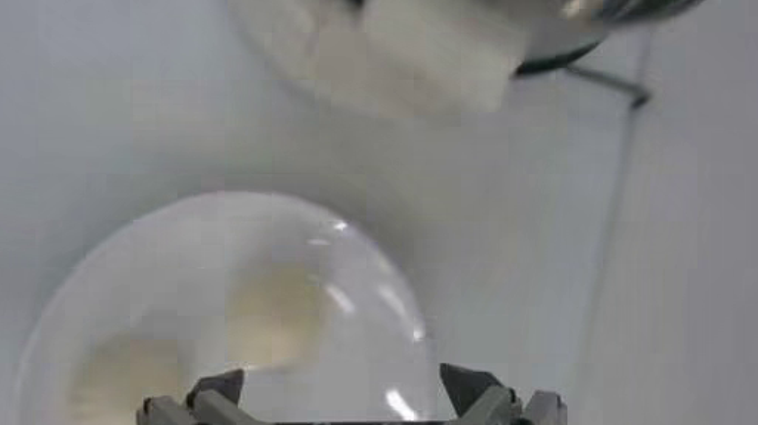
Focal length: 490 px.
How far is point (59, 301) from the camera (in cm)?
33.4
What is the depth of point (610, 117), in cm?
50.7
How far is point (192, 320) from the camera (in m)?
0.38
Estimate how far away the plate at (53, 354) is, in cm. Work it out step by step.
True size ≈ 30.0 cm
Edge pixels: (18, 420), (402, 276)
Size in pixels = √((402 − 18)² + (420 − 276)²) = 410 px
Depth = focal length × true size / size in pixels = 490 × 30.0 / 410 = 35.9 cm
